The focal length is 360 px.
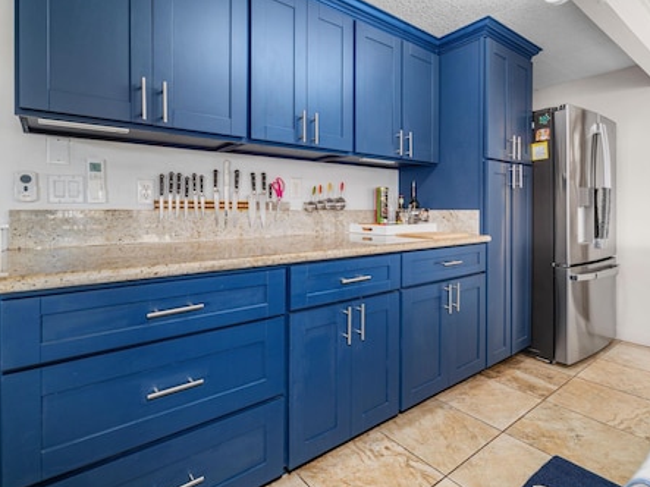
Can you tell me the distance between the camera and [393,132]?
2.42m

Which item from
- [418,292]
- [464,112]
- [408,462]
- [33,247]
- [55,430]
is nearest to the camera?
[55,430]

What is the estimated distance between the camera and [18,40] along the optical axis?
1.20 meters

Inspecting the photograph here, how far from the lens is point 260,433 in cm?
143

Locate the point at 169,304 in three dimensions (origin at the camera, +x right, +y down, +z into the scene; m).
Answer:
(-0.52, 0.20, 1.18)

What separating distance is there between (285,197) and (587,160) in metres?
2.27

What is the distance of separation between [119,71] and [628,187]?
398 centimetres

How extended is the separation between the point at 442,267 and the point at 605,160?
179cm

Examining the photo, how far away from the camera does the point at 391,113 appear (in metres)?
2.39

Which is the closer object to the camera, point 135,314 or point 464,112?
point 135,314

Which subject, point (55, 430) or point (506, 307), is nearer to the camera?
point (55, 430)

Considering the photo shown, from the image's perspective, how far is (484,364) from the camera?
8.37 feet

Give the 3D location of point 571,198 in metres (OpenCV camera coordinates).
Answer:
(1.74, -0.33, 2.70)

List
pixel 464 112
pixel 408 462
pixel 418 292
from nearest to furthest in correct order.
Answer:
1. pixel 408 462
2. pixel 418 292
3. pixel 464 112

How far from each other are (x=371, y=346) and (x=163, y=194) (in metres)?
1.29

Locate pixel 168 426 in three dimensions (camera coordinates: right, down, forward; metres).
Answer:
(-0.52, 0.60, 1.20)

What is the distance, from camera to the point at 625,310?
11.2 ft

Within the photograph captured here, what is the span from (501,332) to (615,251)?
149 centimetres

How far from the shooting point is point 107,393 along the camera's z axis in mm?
1083

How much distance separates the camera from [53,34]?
49.2 inches

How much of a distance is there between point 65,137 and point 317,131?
1224mm

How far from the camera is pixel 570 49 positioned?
9.35ft

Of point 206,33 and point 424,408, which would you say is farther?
point 424,408
